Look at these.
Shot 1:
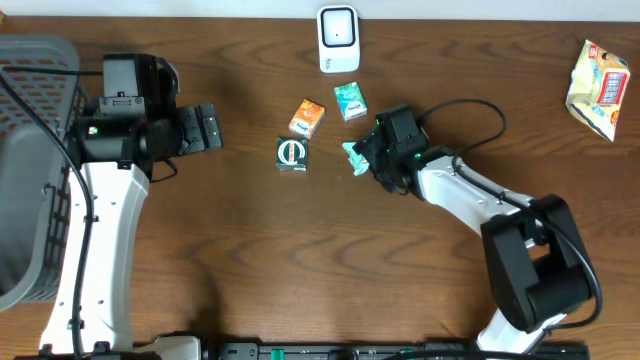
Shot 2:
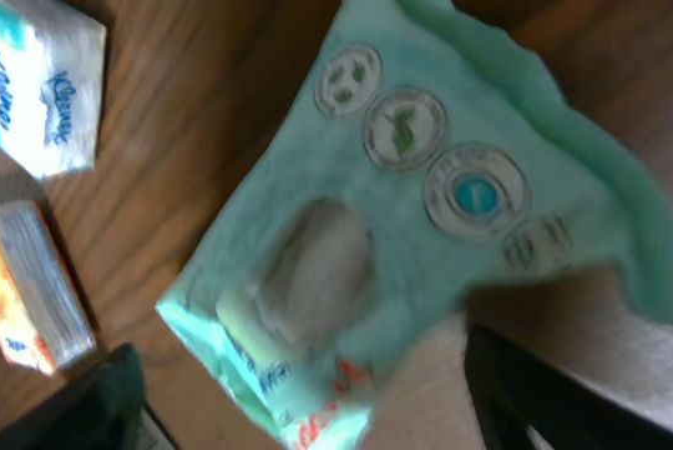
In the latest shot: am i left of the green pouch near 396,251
Yep
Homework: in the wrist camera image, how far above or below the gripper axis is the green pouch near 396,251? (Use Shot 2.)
0.038 metres up
